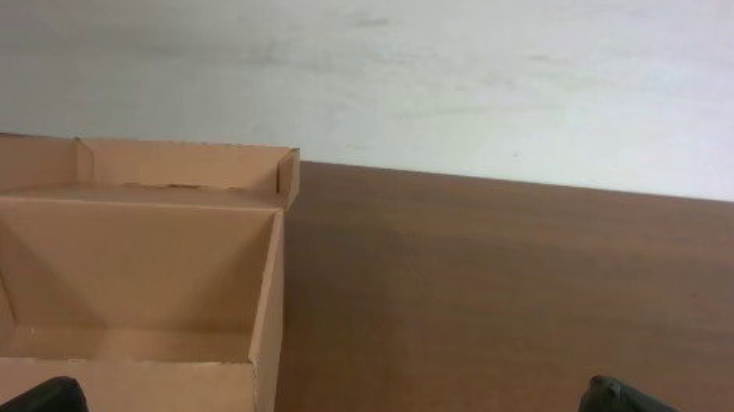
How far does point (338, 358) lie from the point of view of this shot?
Somewhere near 13.5 inches.
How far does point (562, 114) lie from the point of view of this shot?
Somewhere near 23.2 inches.
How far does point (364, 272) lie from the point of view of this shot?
Somewhere near 17.0 inches.
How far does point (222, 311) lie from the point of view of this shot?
Somewhere near 13.6 inches.
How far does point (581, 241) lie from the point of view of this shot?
Somewhere near 20.2 inches.
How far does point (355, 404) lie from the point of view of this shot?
Somewhere near 12.2 inches.
